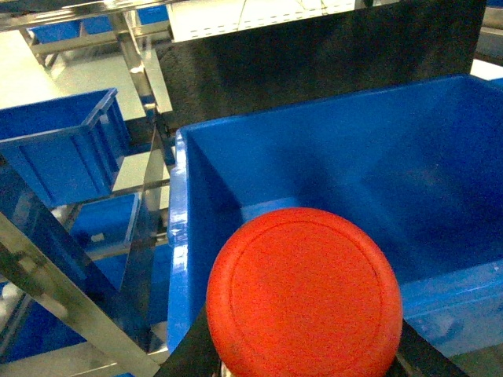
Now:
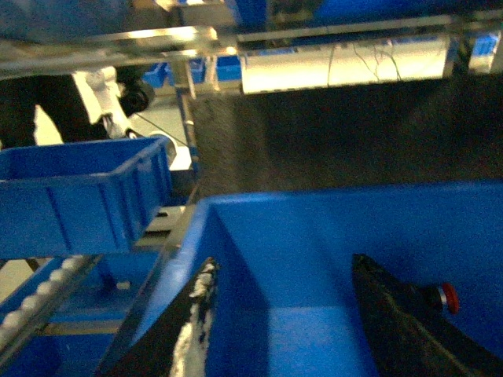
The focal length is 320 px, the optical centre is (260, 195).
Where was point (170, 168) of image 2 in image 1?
[124, 119]
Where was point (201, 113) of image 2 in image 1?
[167, 59]
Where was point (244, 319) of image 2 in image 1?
[224, 218]
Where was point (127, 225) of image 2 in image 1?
[102, 172]
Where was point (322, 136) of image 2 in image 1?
[262, 67]
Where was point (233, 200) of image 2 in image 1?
[203, 126]
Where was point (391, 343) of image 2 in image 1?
on the gripper
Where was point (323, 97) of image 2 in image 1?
[259, 37]
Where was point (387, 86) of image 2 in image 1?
[305, 23]
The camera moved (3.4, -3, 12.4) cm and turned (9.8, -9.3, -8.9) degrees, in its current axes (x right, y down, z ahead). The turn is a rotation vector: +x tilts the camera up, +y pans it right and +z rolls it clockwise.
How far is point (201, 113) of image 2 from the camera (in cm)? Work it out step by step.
Match in image 1: (167, 59)
Lens distortion: small
Corrected for the turn = (167, 59) rotated by (-9.8, 9.3, 8.9) degrees = (241, 115)
Shift in x = 241 - 201 = 40 px
Pixels from centre = 241 - 260 = -19 px
Depth = (focal length · move right - pixels from centre · move ahead) / shift = (320 · 3.4 - (-19) · 12.4) / 40 = (1088 - (-235.6)) / 40 = 1323.6 / 40 = 33.1 cm
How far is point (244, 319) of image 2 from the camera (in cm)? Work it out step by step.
Match in image 1: (224, 218)
Lens distortion: small
Corrected for the turn = (224, 218) rotated by (-9.8, 9.3, 8.9) degrees = (268, 272)
Shift in y = 272 - 319 = -47 px
Pixels from centre = 272 - 195 = 77 px
Depth = (focal length · move down - pixels from centre · move ahead) / shift = (320 · (-3) - 77 · 12.4) / (-47) = (-960 - 954.8) / (-47) = -1914.8 / (-47) = 40.7 cm
